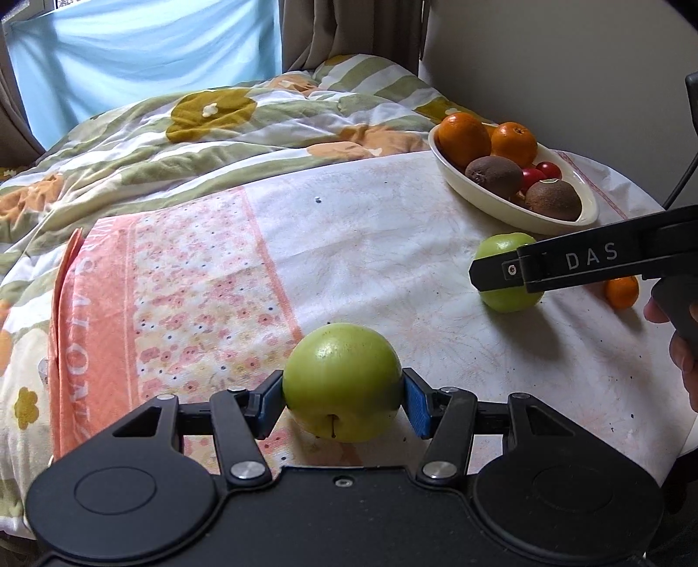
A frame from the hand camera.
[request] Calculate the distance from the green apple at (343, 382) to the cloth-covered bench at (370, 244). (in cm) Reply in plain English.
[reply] Straight line: 14.5 cm.
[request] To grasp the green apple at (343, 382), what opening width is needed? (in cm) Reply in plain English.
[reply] Best guess: 4.9 cm.
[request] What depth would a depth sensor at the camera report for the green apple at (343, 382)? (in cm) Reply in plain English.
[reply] Maybe 11.9 cm.
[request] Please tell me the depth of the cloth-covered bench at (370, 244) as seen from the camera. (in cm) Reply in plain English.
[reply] 24.3 cm or so.
